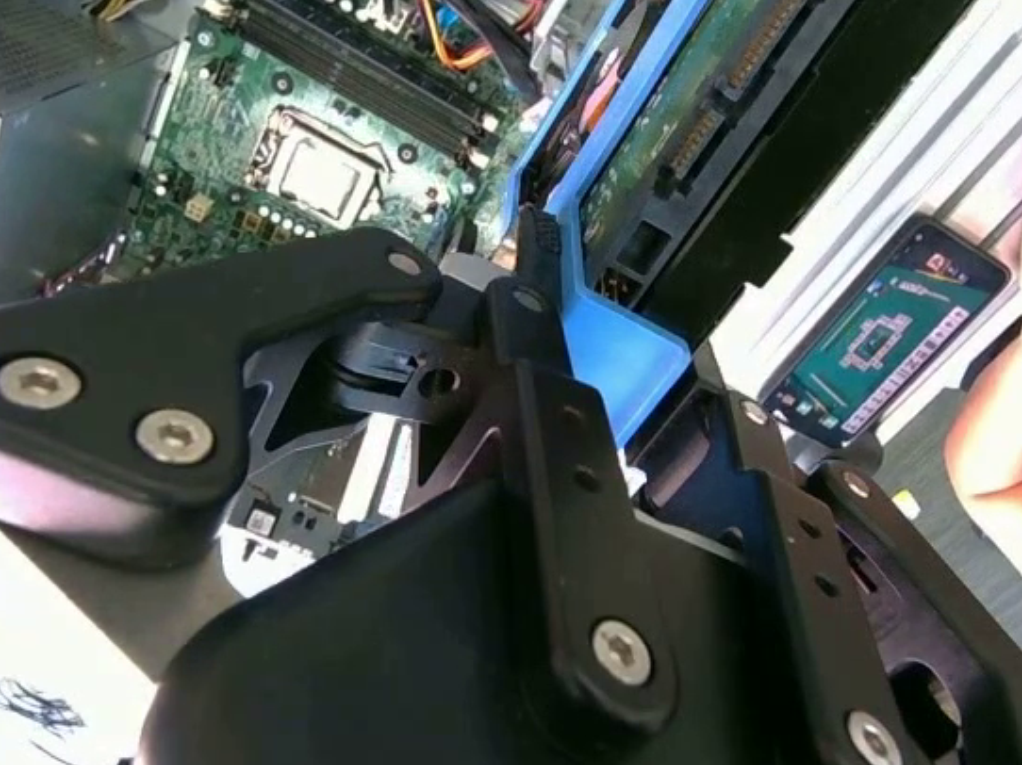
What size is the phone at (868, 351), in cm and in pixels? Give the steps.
True span ≈ 16.1 cm
Endpoints: (798, 430), (966, 243)
Span in pixels = √((966 − 798)² + (430 − 243)²) = 251 px
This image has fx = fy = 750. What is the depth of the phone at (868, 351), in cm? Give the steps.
Depth = focal length × true span / span in pixels = 750 × 16.1 / 251 = 48.1 cm
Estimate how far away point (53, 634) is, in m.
0.062
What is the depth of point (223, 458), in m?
0.067
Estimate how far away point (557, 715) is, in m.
0.060
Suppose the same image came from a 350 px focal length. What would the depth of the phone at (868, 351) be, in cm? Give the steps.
Depth = focal length × true span / span in pixels = 350 × 16.1 / 251 = 22.5 cm
